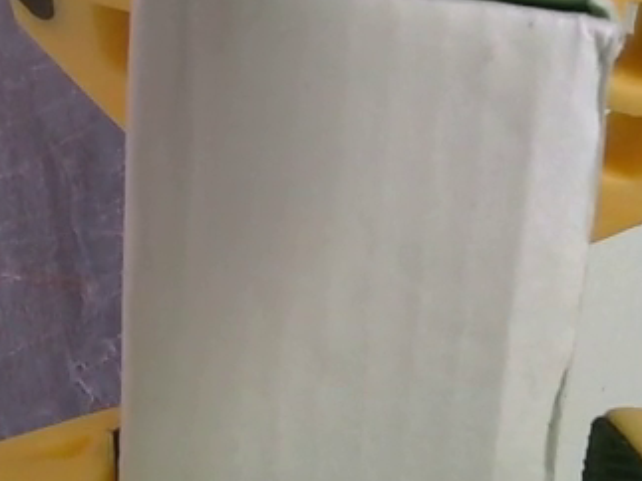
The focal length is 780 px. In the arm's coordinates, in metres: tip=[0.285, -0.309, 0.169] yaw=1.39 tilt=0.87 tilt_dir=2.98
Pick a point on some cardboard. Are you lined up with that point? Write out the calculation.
Cardboard: pixel (364, 160)
Going straight down, the gripper lands at: (379, 440)
Offset right in the image: about 0.001 m
Offset up in the image: about 0.018 m
Image right, in the arm's axes = (cos(yaw), sin(yaw)) = (cos(1.39), sin(1.39)) = (0.180, 0.984)
Image up, in the arm's axes = (-sin(yaw), cos(yaw)) = (-0.984, 0.180)
Move = offset right * image right + offset up * image up = 0.001 * (0.180, 0.984) + 0.018 * (-0.984, 0.180) = (-0.018, 0.004) m
Goal = tip + move = (0.285, -0.309) + (-0.018, 0.004) = (0.267, -0.305) m
Length of the move = sqrt((-0.018)^2 + 0.004^2) = 0.018 m
Lined up (within 0.02 m)? 0.018 < 0.02, so yes
